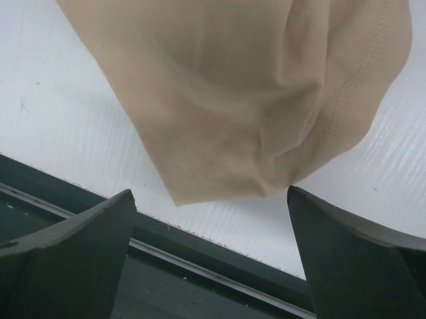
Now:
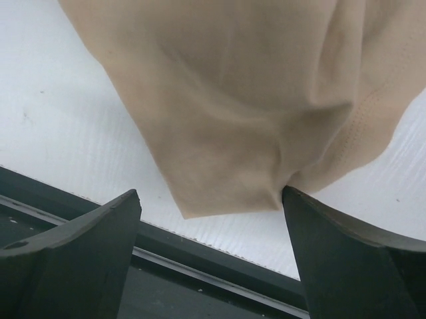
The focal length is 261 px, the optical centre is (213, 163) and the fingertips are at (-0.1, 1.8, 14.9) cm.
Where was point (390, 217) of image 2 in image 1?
[369, 207]
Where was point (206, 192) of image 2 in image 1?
[195, 179]
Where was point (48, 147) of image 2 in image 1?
[43, 136]
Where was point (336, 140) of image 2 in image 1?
[317, 126]
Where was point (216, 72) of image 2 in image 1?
[192, 57]
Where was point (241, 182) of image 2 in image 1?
[228, 168]
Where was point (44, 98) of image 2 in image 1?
[41, 89]
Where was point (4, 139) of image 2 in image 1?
[4, 128]
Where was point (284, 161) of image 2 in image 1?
[264, 144]
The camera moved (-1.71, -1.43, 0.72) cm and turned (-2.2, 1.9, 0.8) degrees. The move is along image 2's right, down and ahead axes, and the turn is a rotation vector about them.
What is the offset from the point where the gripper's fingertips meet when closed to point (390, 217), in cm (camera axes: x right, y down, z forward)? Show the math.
In image 1: (369, 207)
Lens distortion: small
With the camera's turn undone = (369, 207) rotated by (2.2, -1.9, -0.8) degrees = (357, 194)
Shift in x = 357 - 390 = -33 px
Pixels from centre = 357 - 213 = 144 px
Depth = (focal length * move right - pixels from centre * move ahead) / shift = (261 * (-1.71) - 144 * 0.72) / (-33) = (-446.31 - 103.68) / (-33) = -549.99 / (-33) = 16.7 cm
Right of the camera ~ 11.5 cm
Down from the camera ~ 3.5 cm
From the fingertips = (right, down, depth) - fingertips = (11.5, 3.5, 16.7) - (-0.1, 1.8, 14.9) = (11.6, 1.7, 1.8) cm
Between the fingers? no
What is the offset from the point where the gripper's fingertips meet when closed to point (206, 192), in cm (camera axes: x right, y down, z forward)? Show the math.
In image 1: (195, 179)
Lens distortion: small
With the camera's turn undone = (195, 179) rotated by (2.2, -1.9, -0.8) degrees = (186, 169)
Shift in y = 169 - 192 = -23 px
Pixels from centre = 169 - 163 = 6 px
Depth = (focal length * move down - pixels from centre * move ahead) / shift = (261 * (-1.43) - 6 * 0.72) / (-23) = (-373.23 - 4.32) / (-23) = -377.55 / (-23) = 16.4 cm
Right of the camera = (x - centre x) * depth / focal length = (206 - 213) * 16.4 / 261 = -0.4 cm
Down from the camera = (y - centre y) * depth / focal length = (192 - 163) * 16.4 / 261 = 1.8 cm
From the fingertips = (right, down, depth) - fingertips = (-0.4, 1.8, 16.4) - (-0.1, 1.8, 14.9) = (-0.3, 0.0, 1.5) cm
Between the fingers? maybe
